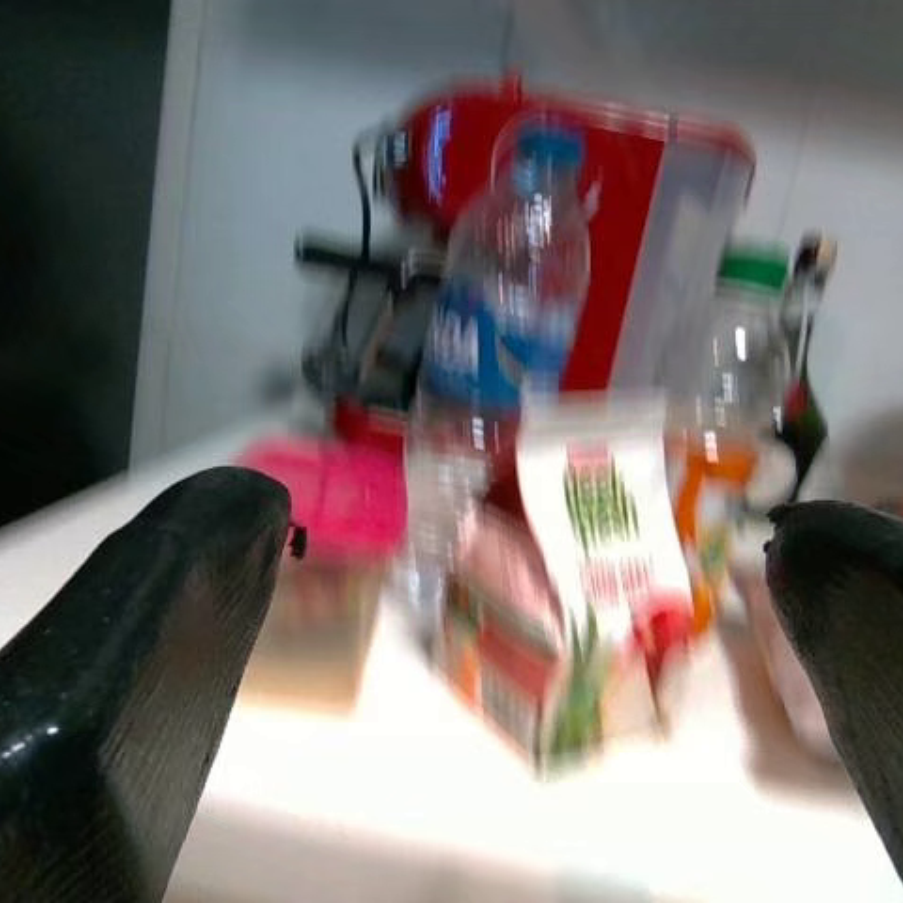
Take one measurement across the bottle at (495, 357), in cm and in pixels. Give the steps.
True size ~ 22.1 cm
Endpoints: (430, 639), (550, 126)
Apparent size = sqrt((550 - 430)**2 + (639 - 126)**2) = 527 px
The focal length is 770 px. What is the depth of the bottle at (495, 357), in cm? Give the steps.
Distance from the camera = focal length * true size / apparent size = 770 * 22.1 / 527 = 32.3 cm
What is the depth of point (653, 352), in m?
0.538
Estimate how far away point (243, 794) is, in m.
0.215
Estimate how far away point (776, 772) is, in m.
0.263
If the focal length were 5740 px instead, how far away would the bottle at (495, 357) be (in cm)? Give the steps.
Distance from the camera = focal length * true size / apparent size = 5740 * 22.1 / 527 = 240.7 cm
